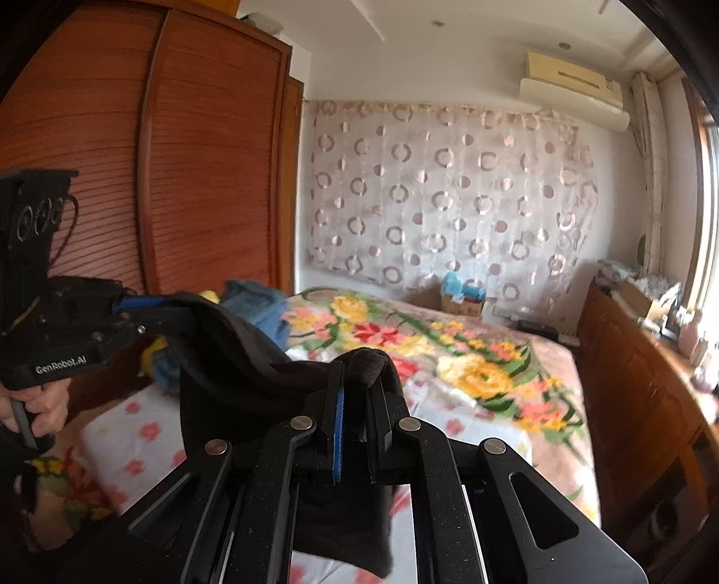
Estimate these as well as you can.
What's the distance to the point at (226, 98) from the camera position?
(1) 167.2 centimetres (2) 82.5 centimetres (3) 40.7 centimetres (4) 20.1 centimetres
2

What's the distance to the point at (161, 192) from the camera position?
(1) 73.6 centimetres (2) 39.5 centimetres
1

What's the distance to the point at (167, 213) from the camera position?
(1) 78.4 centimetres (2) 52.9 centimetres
1

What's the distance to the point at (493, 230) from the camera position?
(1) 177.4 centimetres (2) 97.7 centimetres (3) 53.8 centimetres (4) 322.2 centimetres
1

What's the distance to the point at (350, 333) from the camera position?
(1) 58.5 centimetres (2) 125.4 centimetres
2

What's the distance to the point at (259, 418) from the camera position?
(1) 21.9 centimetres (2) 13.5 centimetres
2

